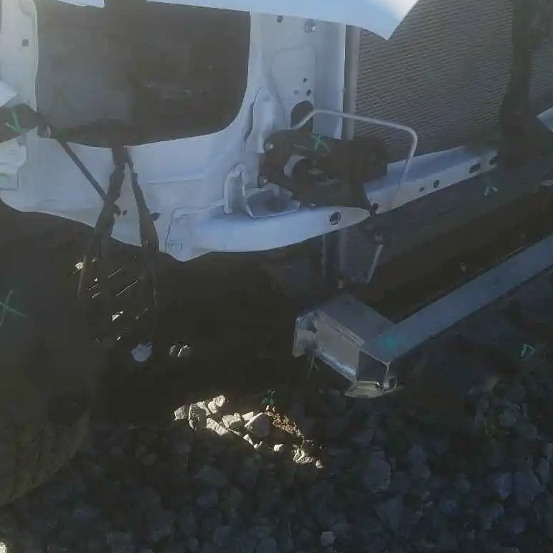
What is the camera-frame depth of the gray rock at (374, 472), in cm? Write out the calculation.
Edges: (376, 451), (376, 492)
Real size across the line of sight: about 10.6 cm
Size in the image = 492 - 451 = 41 px
Focal length: about 930 px
Distance = focal length * real size / size in the image = 930 * 10.6 / 41 = 240.4 cm
